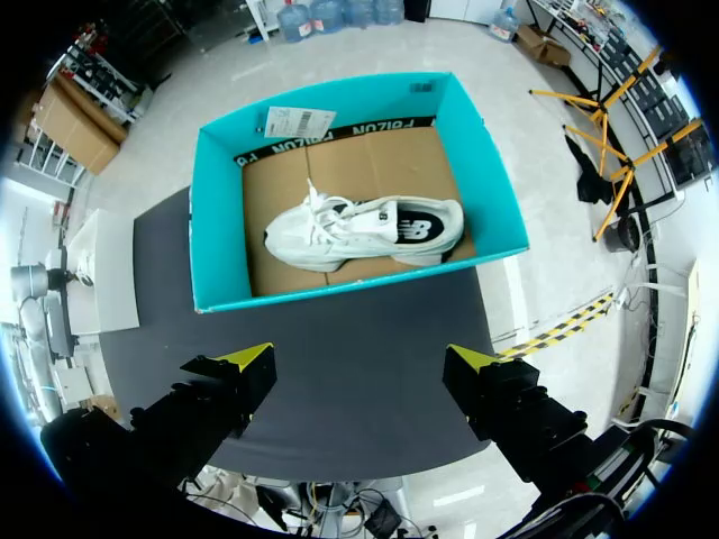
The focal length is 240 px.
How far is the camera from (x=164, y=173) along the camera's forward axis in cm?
47.2

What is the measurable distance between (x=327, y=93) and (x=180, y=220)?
0.419 metres

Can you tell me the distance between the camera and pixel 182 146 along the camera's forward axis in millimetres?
483

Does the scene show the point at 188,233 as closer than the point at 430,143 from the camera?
No

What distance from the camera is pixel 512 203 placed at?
234mm

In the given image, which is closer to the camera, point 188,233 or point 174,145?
point 188,233

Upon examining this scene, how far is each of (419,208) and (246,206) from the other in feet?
1.018

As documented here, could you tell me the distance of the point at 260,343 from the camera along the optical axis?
1.261 feet

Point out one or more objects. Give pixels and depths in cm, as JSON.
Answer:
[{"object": "teal box", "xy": [215, 225], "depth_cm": 30.4}]

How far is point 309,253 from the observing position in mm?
321

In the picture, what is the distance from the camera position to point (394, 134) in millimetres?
399

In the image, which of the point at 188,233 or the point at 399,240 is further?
the point at 188,233

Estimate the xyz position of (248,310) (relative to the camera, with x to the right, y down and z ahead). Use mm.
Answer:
(-201, 84, 392)

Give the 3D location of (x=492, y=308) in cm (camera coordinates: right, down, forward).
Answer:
(23.4, 7.8, 37.0)

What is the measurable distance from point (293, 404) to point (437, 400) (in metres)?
0.258

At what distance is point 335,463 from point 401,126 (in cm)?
66.9

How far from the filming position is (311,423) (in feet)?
1.185

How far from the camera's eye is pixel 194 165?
0.259 m
